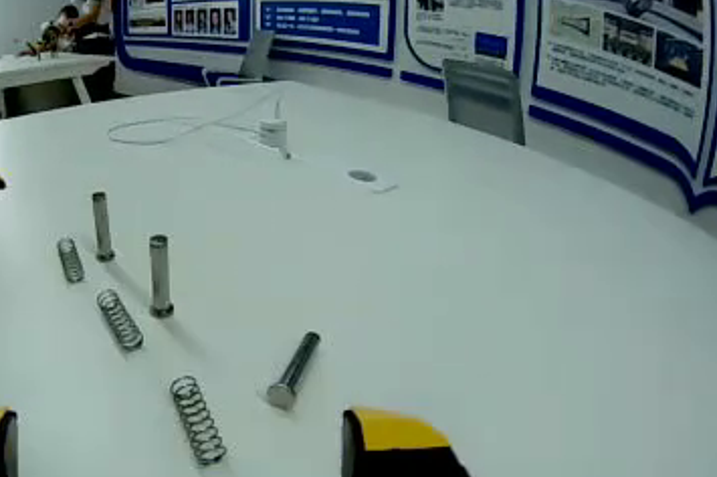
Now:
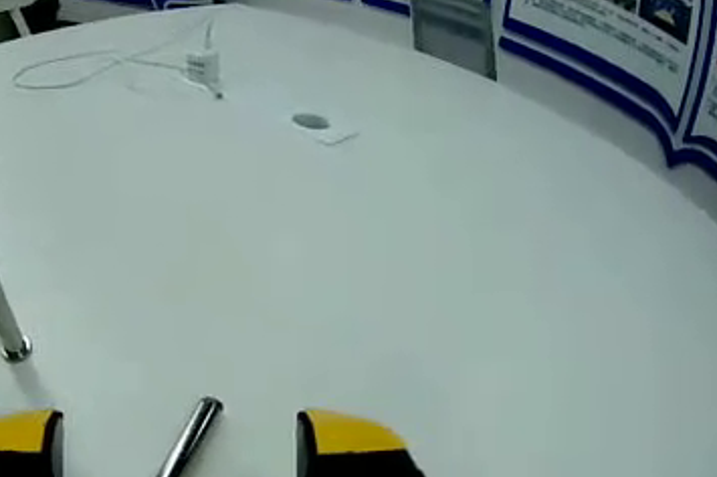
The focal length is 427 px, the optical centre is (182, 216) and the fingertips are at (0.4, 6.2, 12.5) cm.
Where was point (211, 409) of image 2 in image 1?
[315, 337]
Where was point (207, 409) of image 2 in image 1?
[312, 337]
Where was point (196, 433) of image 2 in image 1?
[308, 348]
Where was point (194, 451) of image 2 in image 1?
[308, 360]
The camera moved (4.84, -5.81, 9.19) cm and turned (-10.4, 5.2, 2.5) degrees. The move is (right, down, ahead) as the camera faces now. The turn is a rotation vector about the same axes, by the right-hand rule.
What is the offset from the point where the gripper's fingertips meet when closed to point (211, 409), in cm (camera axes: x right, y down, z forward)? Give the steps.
In image 1: (315, 337)
Lens distortion: large, but it mostly cancels out here
Without the rotation = (315, 337) rotated by (10.4, -5.2, -2.5) degrees = (273, 250)
Shift in y = 250 - 409 = -159 px
Pixels from centre = 250 - 216 = 34 px
Depth = (focal length · move down - pixels from centre · move ahead) / shift = (427 · (-5.81) - 34 · 9.19) / (-159) = (-2480.87 - 312.46) / (-159) = -2793.33 / (-159) = 17.6 cm
Right of the camera ≈ 1.3 cm
Down from the camera ≈ 8.5 cm
Offset = (right, down, depth) - fingertips = (1.3, 8.5, 17.6) - (0.4, 6.2, 12.5) = (0.9, 2.3, 5.1) cm
Would the fingertips close on that exact spot? no
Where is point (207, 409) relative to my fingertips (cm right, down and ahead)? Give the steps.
In image 1: (312, 337)
Lens distortion: large, but it mostly cancels out here
Without the rotation = (312, 337) rotated by (10.4, -5.2, -2.5) degrees = (270, 250)
Shift in y = 250 - 409 = -159 px
Pixels from centre = 250 - 216 = 34 px
Depth = (focal length · move down - pixels from centre · move ahead) / shift = (427 · (-5.81) - 34 · 9.19) / (-159) = (-2480.87 - 312.46) / (-159) = -2793.33 / (-159) = 17.6 cm
Right of the camera ≈ 1.1 cm
Down from the camera ≈ 8.5 cm
Offset = (right, down, depth) - fingertips = (1.1, 8.5, 17.6) - (0.4, 6.2, 12.5) = (0.7, 2.3, 5.1) cm
Would the fingertips close on that exact spot? no
